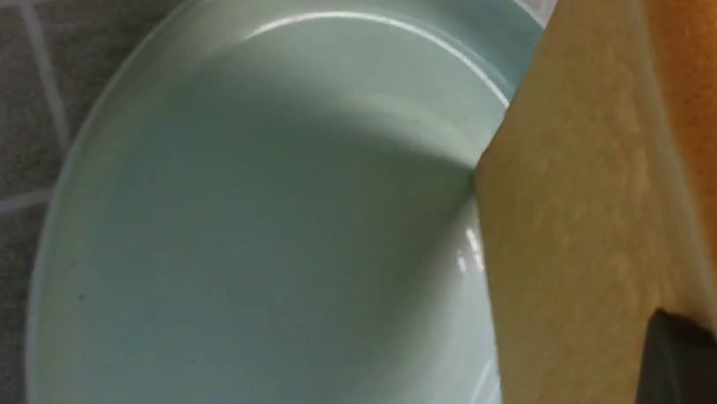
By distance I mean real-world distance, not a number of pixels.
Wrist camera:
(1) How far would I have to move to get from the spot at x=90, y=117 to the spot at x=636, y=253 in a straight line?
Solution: Straight-line distance, the spot at x=90, y=117 to the spot at x=636, y=253: 11.0 centimetres.
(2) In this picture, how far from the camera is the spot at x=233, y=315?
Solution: The spot at x=233, y=315 is at a depth of 19.3 centimetres.
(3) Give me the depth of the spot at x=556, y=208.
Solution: The spot at x=556, y=208 is at a depth of 16.8 centimetres.
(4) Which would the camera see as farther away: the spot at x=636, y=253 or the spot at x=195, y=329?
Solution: From the camera's viewpoint, the farther of the spot at x=636, y=253 and the spot at x=195, y=329 is the spot at x=195, y=329.
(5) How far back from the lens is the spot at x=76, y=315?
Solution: The camera sees the spot at x=76, y=315 at a depth of 16.9 centimetres.
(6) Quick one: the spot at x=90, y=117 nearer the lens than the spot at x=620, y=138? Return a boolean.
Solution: False
